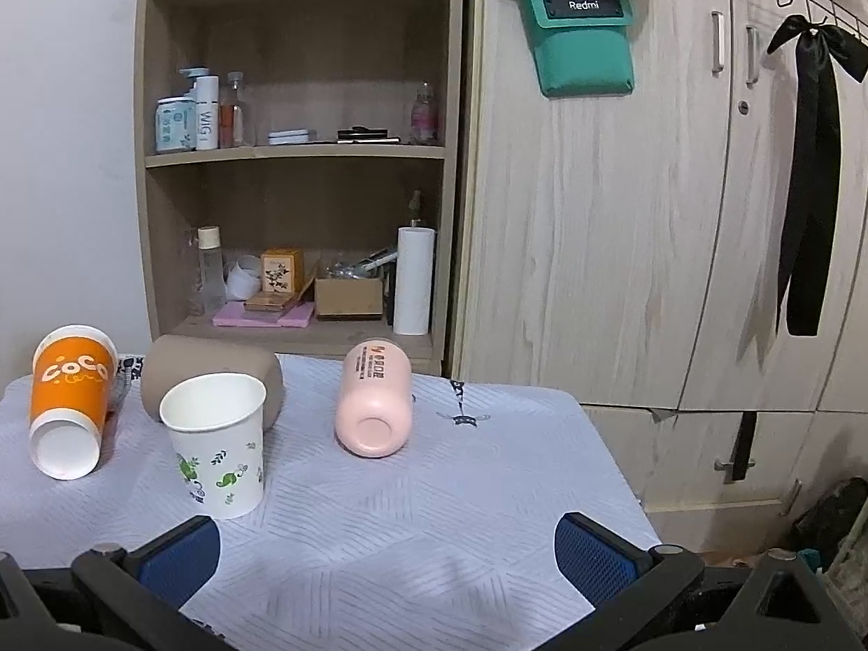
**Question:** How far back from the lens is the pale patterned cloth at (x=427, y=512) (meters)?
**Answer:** About 0.348 meters from the camera.

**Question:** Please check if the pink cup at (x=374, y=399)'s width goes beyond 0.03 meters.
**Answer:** yes

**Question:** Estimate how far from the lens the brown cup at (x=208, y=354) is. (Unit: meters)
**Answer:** Approximately 0.393 meters.

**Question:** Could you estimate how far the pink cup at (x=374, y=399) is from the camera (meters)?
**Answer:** The camera is 0.385 meters from the pink cup at (x=374, y=399).

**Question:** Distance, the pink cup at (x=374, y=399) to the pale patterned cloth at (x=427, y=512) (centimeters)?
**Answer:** Estimated: 9.3 centimeters.

